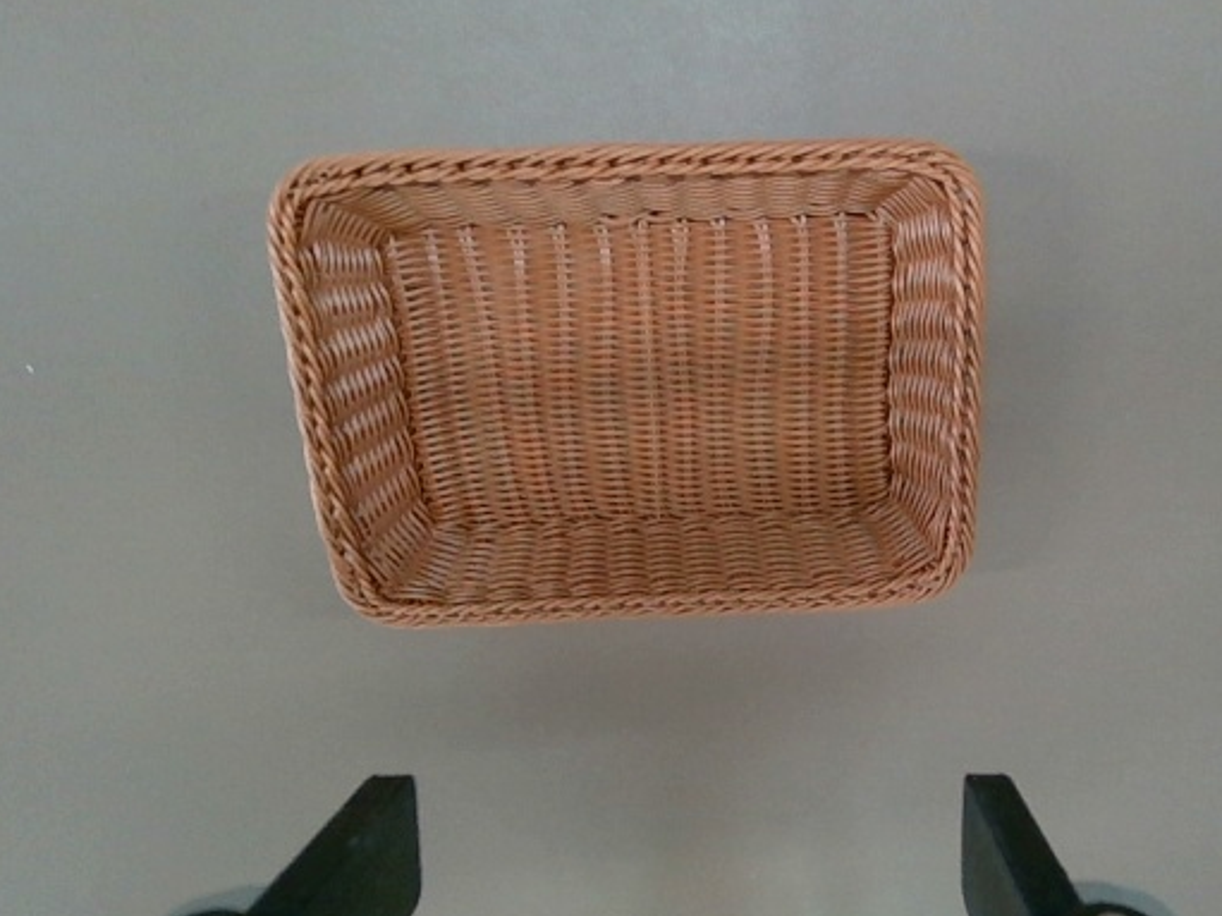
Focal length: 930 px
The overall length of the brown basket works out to 341 millimeters.
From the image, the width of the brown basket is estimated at 241 millimeters.
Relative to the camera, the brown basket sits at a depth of 523 millimeters.
